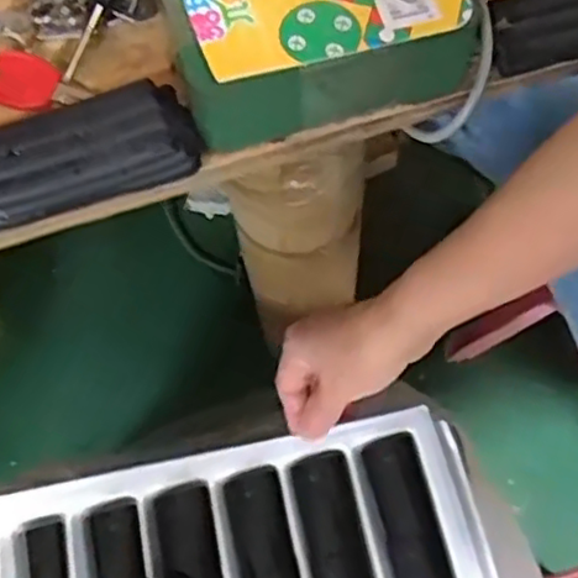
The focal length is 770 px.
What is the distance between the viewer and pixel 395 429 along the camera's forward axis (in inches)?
19.99

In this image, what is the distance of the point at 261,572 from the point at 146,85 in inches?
12.01

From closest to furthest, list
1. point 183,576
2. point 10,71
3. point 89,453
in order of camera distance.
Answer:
1. point 10,71
2. point 183,576
3. point 89,453

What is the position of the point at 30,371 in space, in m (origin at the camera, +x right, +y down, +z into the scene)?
(-0.337, 0.105, 1.026)

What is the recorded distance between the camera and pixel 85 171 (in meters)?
0.32

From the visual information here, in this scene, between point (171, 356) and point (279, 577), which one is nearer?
point (279, 577)

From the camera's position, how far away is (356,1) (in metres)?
0.32

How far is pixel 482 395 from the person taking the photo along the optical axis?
3.246 ft

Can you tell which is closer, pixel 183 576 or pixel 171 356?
pixel 183 576

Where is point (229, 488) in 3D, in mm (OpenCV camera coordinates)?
(-37, 125, 498)

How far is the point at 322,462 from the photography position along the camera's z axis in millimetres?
504

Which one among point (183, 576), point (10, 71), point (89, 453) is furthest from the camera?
point (89, 453)

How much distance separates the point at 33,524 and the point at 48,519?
0.034ft

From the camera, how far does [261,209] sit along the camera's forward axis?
53.7 cm

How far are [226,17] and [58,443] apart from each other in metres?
0.82

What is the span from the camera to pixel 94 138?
0.32 m

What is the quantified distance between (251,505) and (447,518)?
4.85 inches

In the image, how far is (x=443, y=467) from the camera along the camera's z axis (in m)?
0.50

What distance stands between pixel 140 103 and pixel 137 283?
2.437 feet

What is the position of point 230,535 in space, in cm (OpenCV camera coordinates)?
(-3.6, 15.0, 48.9)

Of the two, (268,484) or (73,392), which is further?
(73,392)

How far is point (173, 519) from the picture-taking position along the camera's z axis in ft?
1.61

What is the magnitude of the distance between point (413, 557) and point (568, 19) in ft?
1.07
